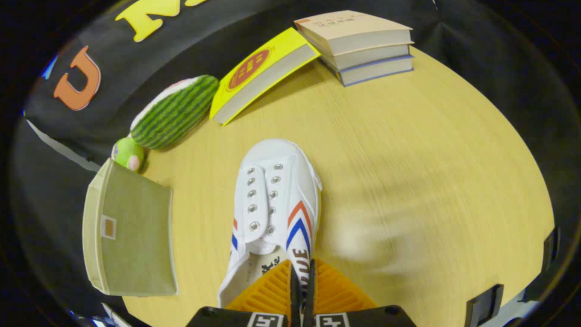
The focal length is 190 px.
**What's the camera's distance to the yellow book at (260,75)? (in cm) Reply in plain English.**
The camera sees the yellow book at (260,75) at a depth of 32.7cm.

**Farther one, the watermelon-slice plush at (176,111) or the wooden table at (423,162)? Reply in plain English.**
Comparing the wooden table at (423,162) and the watermelon-slice plush at (176,111), the more distant object is the watermelon-slice plush.

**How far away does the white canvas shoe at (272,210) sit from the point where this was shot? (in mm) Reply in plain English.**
In this image, the depth of the white canvas shoe at (272,210) is roughly 162mm.

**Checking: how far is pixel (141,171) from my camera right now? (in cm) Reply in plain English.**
The depth of pixel (141,171) is 50.2cm.

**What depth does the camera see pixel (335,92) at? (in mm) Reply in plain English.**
Looking through the camera, pixel (335,92) is about 354mm away.

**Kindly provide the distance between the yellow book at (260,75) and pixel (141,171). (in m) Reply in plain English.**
The vector from the yellow book at (260,75) to pixel (141,171) has a length of 0.517m.

